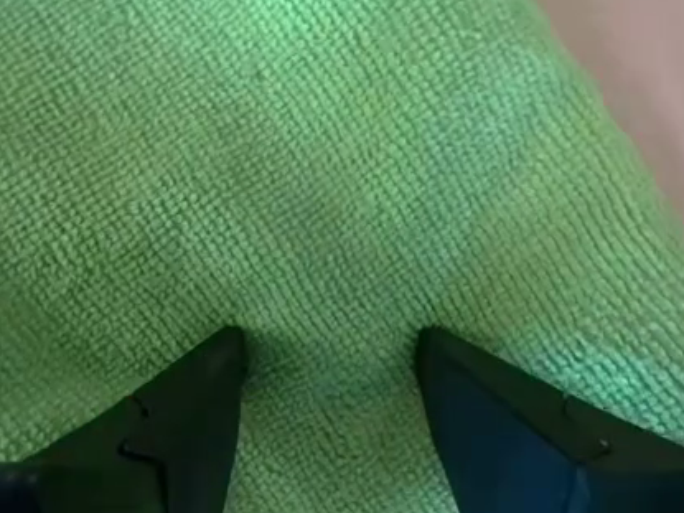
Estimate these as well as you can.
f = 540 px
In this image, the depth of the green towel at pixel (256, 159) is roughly 4.1 in.
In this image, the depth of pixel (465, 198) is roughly 4.3 in.
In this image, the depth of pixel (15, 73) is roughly 3.9 in.
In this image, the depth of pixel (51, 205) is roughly 3.9 in.
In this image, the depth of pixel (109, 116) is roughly 4.0 in.
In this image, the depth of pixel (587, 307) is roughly 4.3 in.
